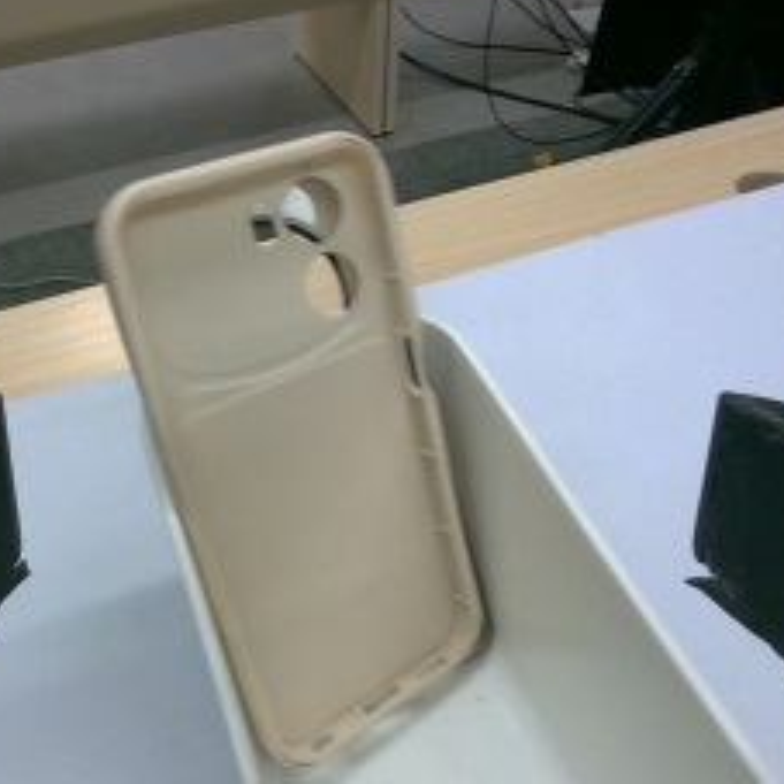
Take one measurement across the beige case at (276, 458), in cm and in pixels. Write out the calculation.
True span ~ 8.1 cm
Edges: (169, 486), (437, 417)
Apparent span = sqrt((437 - 169)**2 + (486 - 417)**2) = 277 px
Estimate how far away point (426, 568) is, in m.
0.240
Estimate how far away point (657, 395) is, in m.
0.333
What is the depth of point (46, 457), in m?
0.329
